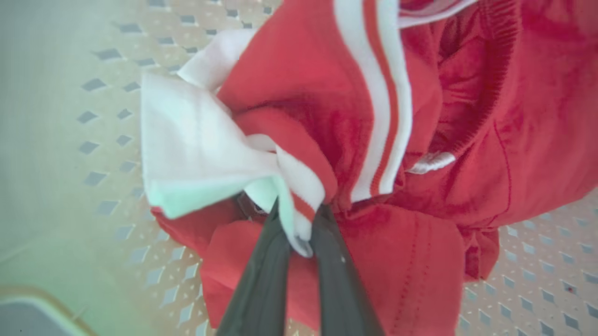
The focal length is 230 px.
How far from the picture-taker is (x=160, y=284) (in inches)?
4.47

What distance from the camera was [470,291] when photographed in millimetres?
137

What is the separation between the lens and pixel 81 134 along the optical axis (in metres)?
0.09

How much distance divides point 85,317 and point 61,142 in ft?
0.22

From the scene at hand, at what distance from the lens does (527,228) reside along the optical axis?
14.1 centimetres

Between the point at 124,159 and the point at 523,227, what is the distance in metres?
0.24

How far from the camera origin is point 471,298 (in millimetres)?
134

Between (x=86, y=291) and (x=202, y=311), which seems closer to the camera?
(x=86, y=291)

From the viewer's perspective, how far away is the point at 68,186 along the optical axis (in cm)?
8.4

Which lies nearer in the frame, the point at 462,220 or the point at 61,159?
the point at 61,159

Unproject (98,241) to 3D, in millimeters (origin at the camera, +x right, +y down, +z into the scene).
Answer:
(-86, 27, 94)

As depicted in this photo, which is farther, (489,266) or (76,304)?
(489,266)

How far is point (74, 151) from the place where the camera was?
0.09 m

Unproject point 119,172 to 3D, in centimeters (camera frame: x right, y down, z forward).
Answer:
(-8.6, -0.2, 10.5)

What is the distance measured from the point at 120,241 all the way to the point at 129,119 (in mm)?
58

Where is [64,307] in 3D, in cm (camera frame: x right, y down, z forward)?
(-8.7, 4.8, 7.8)

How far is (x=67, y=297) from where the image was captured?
0.260 feet

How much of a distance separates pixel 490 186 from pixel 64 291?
0.682ft

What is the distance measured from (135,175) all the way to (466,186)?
18.2 cm

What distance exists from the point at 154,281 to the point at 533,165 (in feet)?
0.72

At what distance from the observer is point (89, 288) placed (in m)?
0.09
